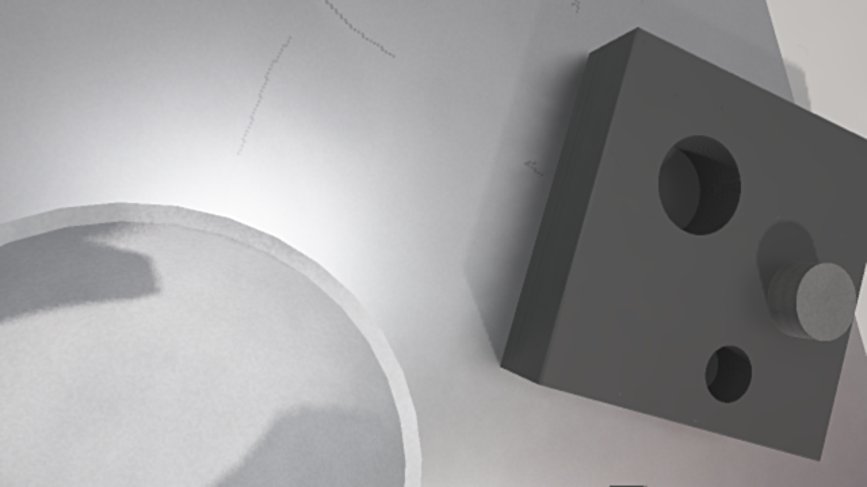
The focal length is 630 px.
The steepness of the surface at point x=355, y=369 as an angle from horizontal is 61°.
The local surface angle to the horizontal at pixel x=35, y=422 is 0°.
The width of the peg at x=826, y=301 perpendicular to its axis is 0.7 inches.
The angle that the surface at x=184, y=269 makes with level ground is 53°.
